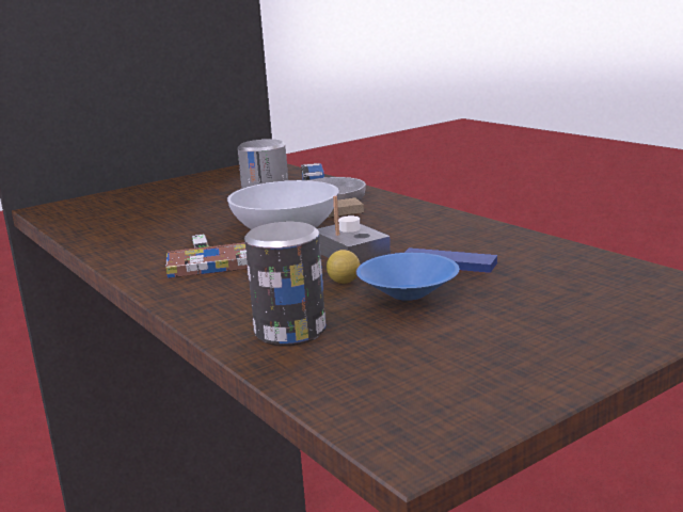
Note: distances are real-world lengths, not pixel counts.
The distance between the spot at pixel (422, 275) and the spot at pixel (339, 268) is 0.10 meters.
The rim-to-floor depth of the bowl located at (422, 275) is 0.03 meters.
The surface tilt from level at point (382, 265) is 39°.
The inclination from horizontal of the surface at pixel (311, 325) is 90°.
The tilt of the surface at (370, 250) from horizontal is 90°.
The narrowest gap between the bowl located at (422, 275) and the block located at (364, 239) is 0.06 meters.
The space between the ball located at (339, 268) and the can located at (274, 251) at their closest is 0.09 meters.
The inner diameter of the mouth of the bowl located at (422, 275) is 0.11 meters.
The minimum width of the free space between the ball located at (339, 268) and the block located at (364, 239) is 0.03 meters.
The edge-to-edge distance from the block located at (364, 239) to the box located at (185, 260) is 0.09 meters.
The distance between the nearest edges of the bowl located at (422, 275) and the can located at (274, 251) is 0.06 meters.
